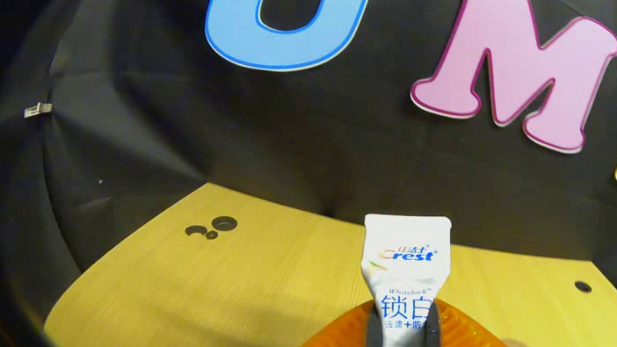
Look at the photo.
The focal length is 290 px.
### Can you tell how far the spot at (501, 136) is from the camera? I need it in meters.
0.285 meters

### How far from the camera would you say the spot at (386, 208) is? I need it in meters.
0.394 meters

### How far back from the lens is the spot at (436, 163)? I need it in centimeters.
33.4 centimeters

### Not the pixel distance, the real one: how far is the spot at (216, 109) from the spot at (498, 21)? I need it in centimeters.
40.6 centimeters

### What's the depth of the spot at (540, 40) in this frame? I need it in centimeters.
20.7 centimeters

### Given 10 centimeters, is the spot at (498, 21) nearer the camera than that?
no

